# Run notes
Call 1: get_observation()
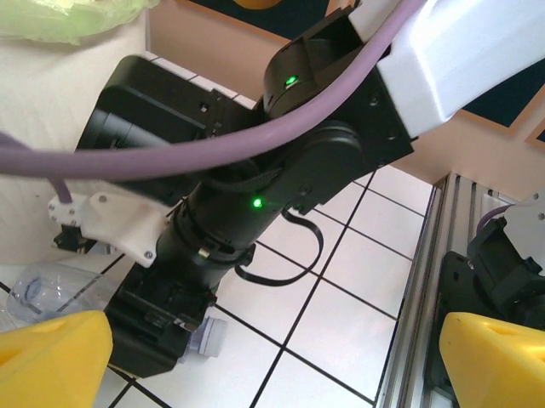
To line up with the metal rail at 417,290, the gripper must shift right.
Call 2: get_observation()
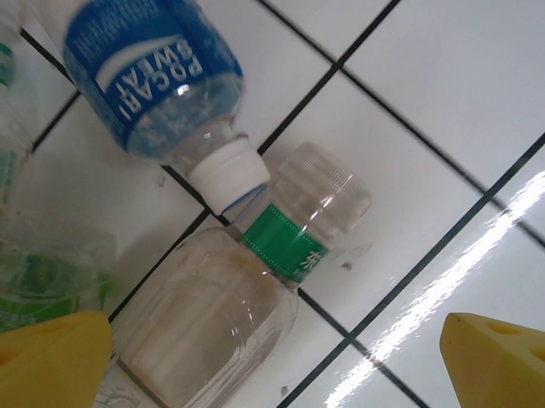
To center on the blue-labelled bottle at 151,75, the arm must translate left.
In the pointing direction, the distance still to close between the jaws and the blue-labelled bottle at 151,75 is 6 cm.
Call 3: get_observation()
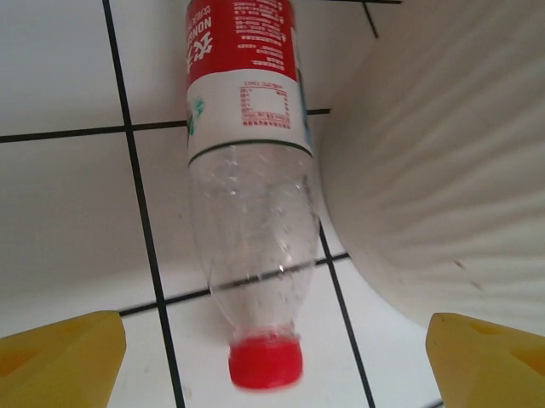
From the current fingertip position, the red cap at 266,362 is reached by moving 0 cm left, 5 cm down and 3 cm forward.
